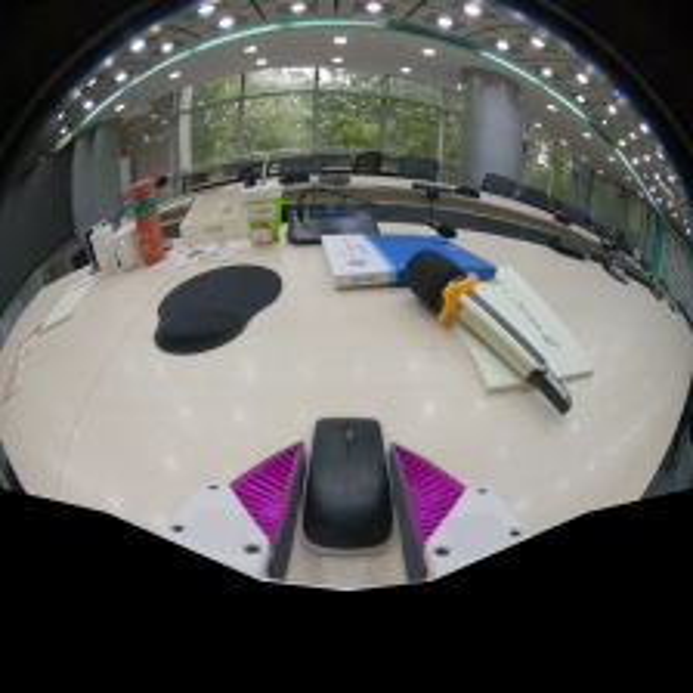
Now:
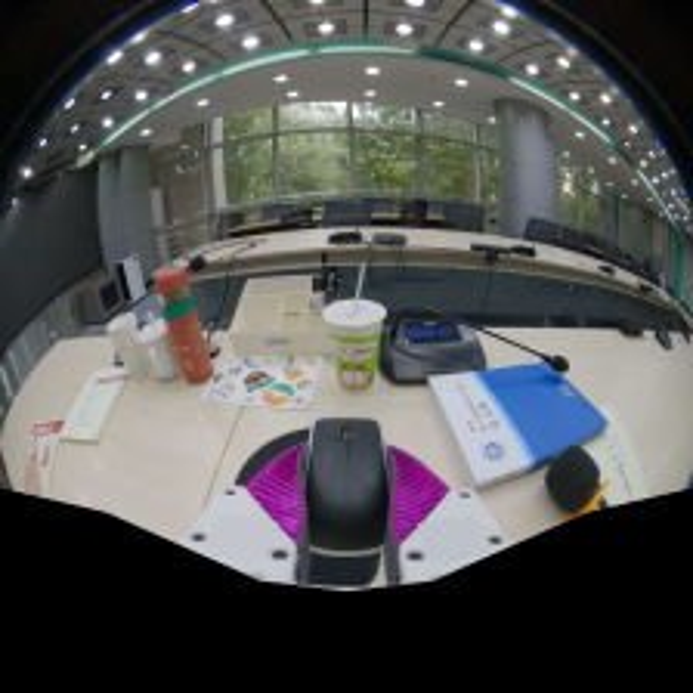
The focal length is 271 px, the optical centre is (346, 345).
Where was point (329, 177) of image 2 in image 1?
[295, 139]
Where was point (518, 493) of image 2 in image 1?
[383, 296]
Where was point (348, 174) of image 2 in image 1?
[312, 134]
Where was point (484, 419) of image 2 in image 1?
[356, 250]
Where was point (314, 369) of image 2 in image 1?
[237, 243]
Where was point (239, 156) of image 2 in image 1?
[206, 121]
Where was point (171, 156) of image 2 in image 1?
[141, 126]
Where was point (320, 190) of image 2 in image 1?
[284, 150]
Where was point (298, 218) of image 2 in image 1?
[254, 170]
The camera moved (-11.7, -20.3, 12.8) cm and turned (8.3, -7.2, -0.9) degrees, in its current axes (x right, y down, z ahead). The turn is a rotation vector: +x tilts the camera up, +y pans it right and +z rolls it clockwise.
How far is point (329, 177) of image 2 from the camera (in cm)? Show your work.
In image 1: (295, 139)
Lens distortion: too large to triangulate
Depth ≈ 417.6 cm
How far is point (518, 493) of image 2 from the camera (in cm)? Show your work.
In image 1: (383, 296)
Lens distortion: too large to triangulate
Depth ≈ 25.2 cm
